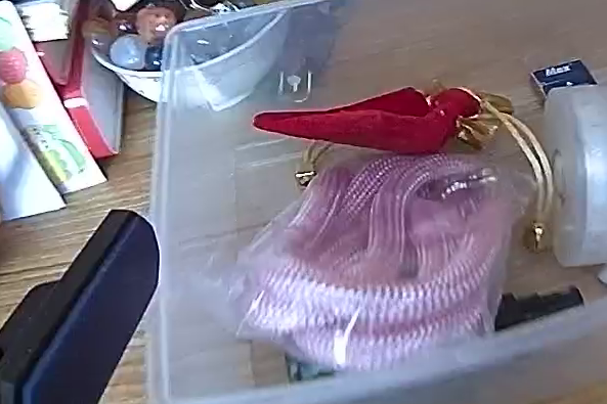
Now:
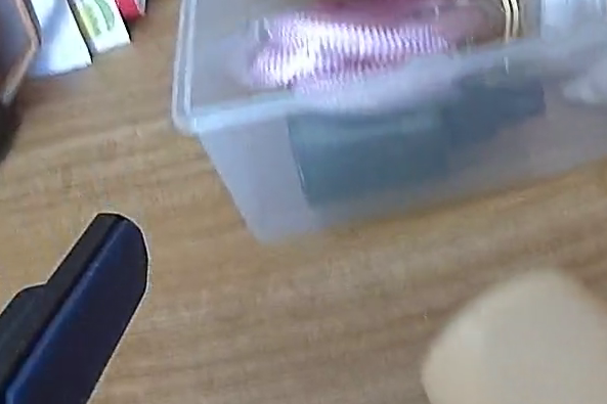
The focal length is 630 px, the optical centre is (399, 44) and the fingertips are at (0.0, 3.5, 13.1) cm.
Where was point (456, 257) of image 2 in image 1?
out of view
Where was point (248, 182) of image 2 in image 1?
out of view
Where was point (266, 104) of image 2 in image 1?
[260, 399]
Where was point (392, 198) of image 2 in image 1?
out of view
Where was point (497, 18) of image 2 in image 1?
[529, 199]
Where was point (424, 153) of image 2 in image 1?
[444, 388]
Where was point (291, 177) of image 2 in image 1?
out of view
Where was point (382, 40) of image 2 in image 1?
[397, 296]
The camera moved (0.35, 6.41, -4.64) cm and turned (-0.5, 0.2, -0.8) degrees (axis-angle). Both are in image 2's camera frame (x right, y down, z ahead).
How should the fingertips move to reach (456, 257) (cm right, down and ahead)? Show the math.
In image 1: out of view, so can't triangulate
Depth ≈ 21.2 cm
Right of the camera ≈ 2.0 cm
Down from the camera ≈ 7.5 cm
Offset = (right, down, depth) - fingertips = (2.0, 7.5, 21.2) - (0.0, 3.5, 13.1) = (2.0, 4.0, 8.1) cm
Between the fingers? no
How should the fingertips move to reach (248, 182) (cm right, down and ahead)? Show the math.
In image 1: out of view, so can't triangulate
Depth ≈ 19.7 cm
Right of the camera ≈ -4.9 cm
Down from the camera ≈ 4.5 cm
Offset = (right, down, depth) - fingertips = (-4.9, 4.5, 19.7) - (0.0, 3.5, 13.1) = (-4.9, 1.0, 6.6) cm
Between the fingers? no
